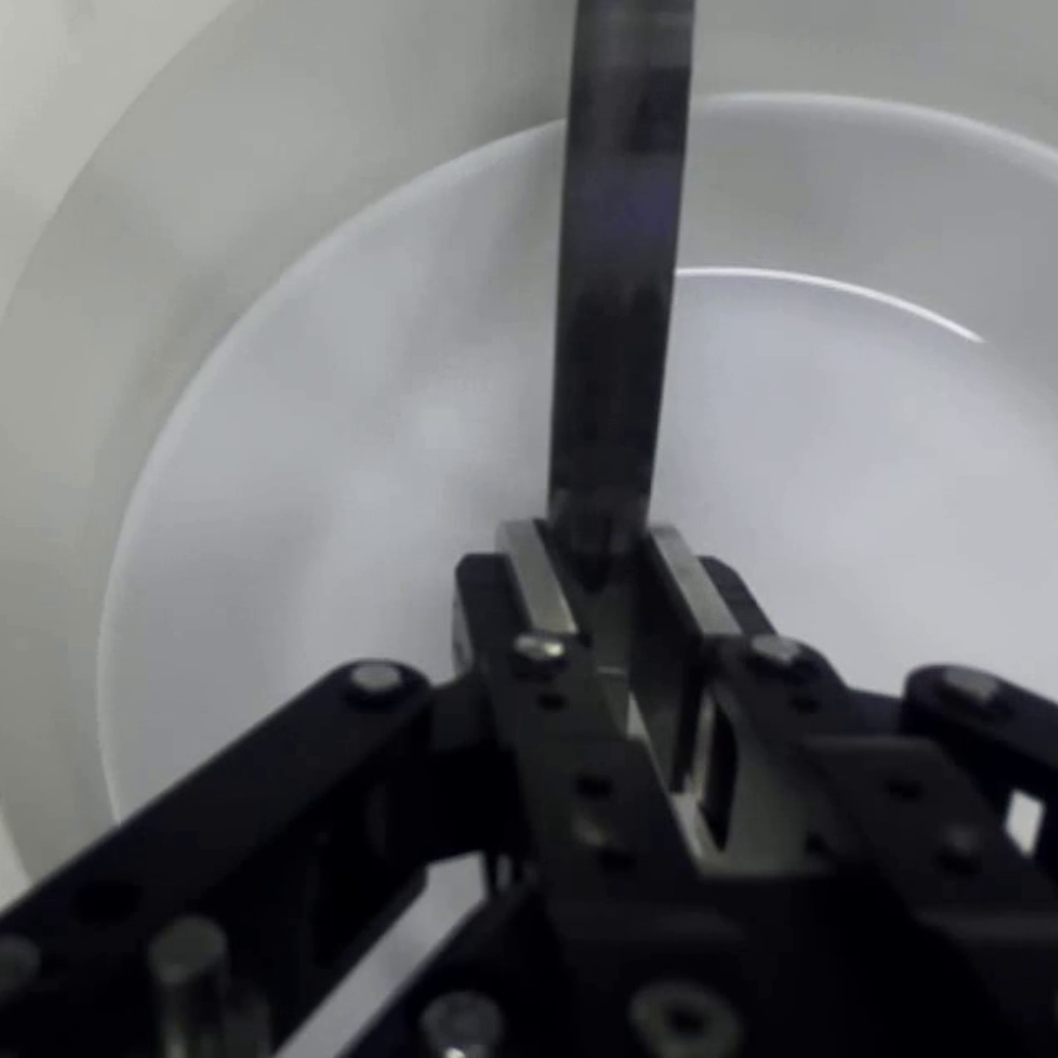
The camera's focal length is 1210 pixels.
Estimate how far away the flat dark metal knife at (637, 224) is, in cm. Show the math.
Actual size ~ 1.5 cm
Endpoints: (561, 219), (680, 228)
Apparent size = sqrt((680 - 561)**2 + (228 - 219)**2) = 119 px
Depth = focal length * actual size / apparent size = 1210 * 1.5 / 119 = 15.3 cm
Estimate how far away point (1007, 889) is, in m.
0.09
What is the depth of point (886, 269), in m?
0.18
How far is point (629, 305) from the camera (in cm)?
15.7
